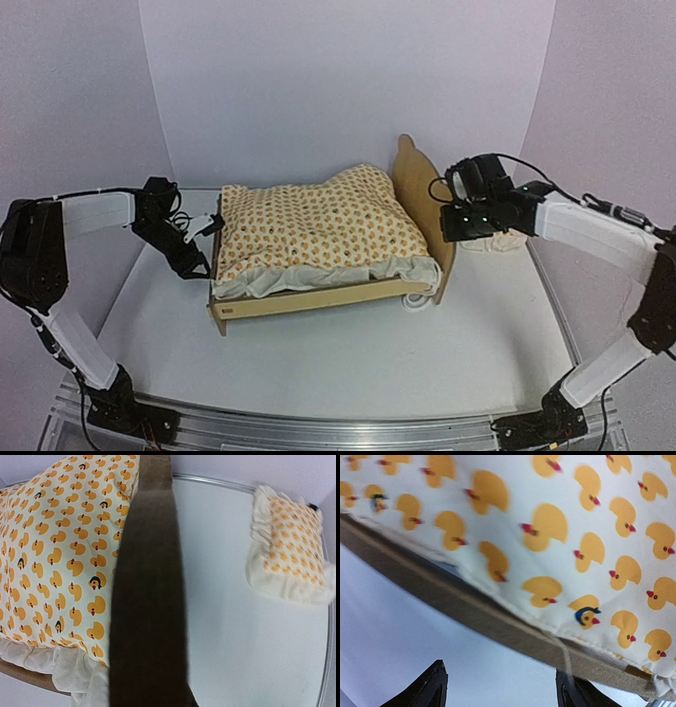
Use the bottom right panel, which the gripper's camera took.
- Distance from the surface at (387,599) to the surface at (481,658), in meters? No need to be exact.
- About 0.12 meters.
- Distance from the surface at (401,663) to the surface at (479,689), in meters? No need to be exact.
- About 0.10 meters.
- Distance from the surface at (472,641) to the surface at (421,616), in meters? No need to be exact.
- About 0.06 meters.
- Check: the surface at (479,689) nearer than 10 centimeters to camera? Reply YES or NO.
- NO.
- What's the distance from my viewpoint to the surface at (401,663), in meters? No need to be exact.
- About 0.17 meters.
